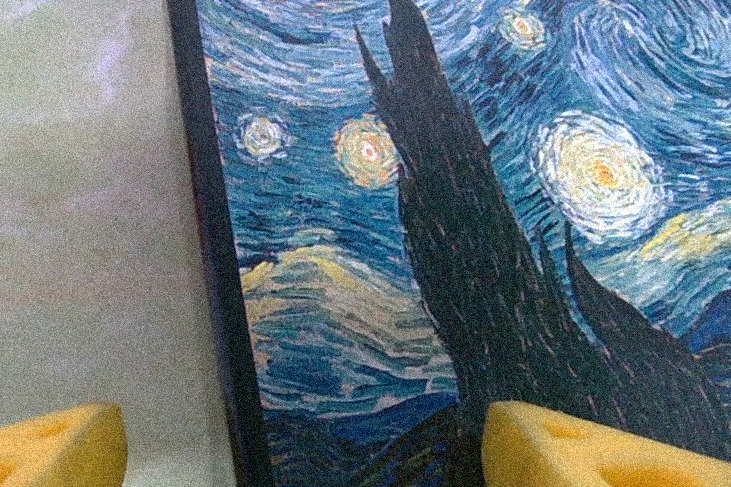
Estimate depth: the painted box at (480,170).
Depth: 113 millimeters.
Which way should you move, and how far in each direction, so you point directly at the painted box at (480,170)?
36 millimeters right and 27 millimeters up should do it.
